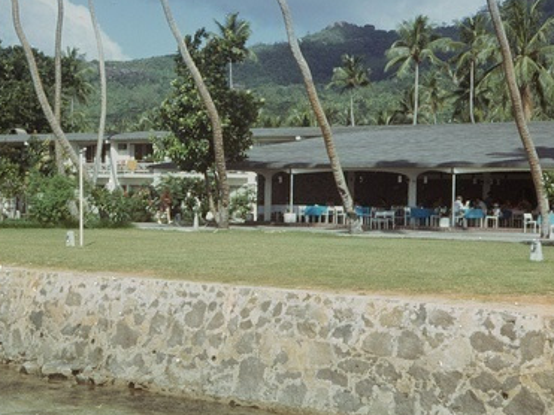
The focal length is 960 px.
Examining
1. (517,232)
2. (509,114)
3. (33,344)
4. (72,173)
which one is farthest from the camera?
(509,114)

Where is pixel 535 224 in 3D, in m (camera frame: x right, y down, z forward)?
(8.49, 0.56, 32.04)

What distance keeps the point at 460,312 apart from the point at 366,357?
4.54 feet

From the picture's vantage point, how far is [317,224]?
120 ft

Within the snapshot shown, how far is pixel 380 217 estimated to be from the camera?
3454 cm

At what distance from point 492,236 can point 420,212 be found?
15.9 feet

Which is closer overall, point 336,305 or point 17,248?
point 336,305

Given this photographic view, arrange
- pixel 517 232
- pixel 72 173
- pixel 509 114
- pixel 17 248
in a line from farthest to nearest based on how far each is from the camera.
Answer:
pixel 509 114, pixel 72 173, pixel 517 232, pixel 17 248

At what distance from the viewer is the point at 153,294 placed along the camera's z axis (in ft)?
48.9

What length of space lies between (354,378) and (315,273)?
4.24 metres

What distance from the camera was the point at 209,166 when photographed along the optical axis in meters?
38.1

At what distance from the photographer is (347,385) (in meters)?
12.8

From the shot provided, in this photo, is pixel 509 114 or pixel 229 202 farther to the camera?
pixel 509 114

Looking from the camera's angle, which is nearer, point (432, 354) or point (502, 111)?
point (432, 354)

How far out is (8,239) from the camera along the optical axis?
85.4ft

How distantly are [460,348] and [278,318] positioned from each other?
2676 millimetres

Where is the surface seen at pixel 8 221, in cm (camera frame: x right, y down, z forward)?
(-930, 49, 3302)

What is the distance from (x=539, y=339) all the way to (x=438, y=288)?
3.24 m

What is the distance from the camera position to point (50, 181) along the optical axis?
34335mm

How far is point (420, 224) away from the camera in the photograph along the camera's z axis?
119 ft

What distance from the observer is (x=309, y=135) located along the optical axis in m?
49.0

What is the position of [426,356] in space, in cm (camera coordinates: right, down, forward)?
(189, 188, 1229)

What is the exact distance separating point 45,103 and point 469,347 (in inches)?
1040
